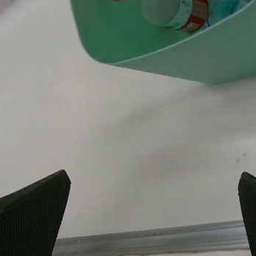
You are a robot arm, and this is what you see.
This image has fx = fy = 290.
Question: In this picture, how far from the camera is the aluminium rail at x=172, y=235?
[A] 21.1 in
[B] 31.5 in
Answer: A

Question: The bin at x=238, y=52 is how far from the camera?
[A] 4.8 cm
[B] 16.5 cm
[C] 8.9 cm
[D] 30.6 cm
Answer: D

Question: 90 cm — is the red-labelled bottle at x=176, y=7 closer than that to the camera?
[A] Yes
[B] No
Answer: A

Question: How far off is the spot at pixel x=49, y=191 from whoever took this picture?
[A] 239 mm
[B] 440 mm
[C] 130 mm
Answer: C

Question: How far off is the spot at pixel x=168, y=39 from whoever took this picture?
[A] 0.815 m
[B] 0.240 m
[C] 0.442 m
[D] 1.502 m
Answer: C

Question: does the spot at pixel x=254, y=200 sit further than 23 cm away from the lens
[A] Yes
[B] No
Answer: B

